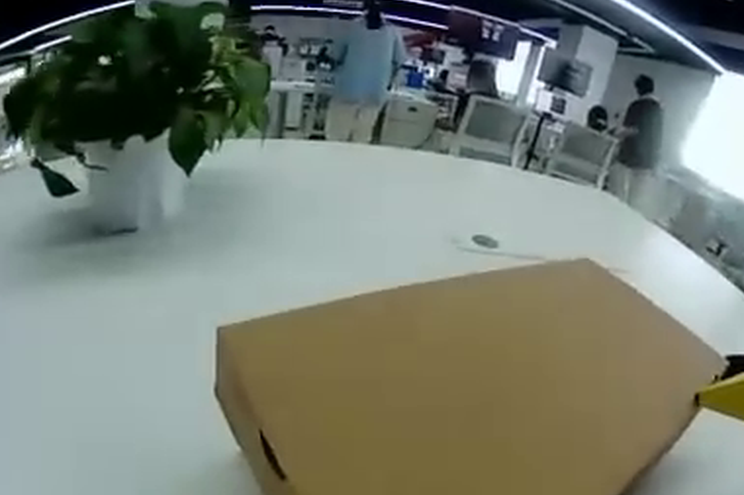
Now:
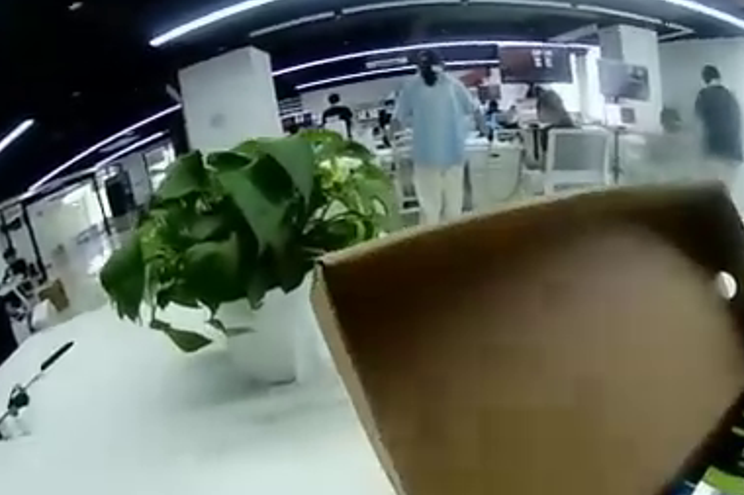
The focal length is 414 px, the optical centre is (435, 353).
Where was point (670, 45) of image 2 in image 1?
[628, 58]
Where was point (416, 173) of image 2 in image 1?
[330, 108]
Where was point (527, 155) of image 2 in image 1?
[445, 116]
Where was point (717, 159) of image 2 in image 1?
[628, 164]
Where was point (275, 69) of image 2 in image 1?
out of view
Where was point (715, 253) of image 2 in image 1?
moved
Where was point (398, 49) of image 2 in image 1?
out of view
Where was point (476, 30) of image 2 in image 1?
out of view
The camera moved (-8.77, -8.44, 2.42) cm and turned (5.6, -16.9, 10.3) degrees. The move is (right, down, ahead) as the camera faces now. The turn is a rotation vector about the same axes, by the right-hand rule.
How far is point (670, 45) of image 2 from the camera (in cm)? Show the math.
Match in image 1: (628, 58)
Lens distortion: too large to triangulate
Estimated depth ≈ 372.1 cm
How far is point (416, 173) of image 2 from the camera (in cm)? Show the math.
Match in image 1: (330, 108)
Lens distortion: too large to triangulate
Estimated depth ≈ 254.2 cm
